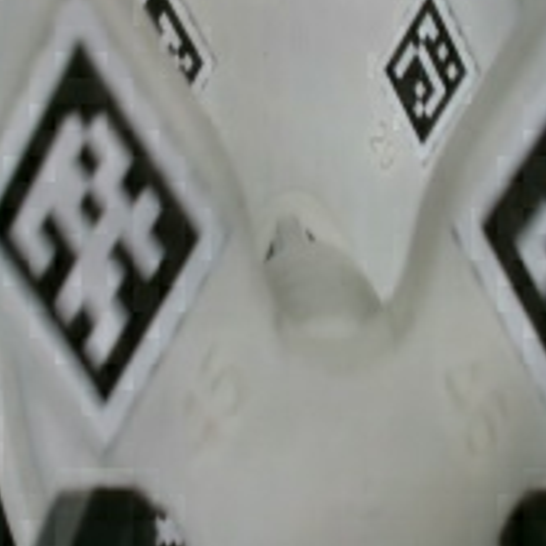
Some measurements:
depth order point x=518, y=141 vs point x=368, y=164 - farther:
Point x=368, y=164.
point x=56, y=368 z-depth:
7 centimetres.
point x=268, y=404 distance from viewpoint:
7 centimetres.
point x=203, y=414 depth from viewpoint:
7 centimetres.
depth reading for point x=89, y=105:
6 centimetres.
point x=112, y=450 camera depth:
7 centimetres.
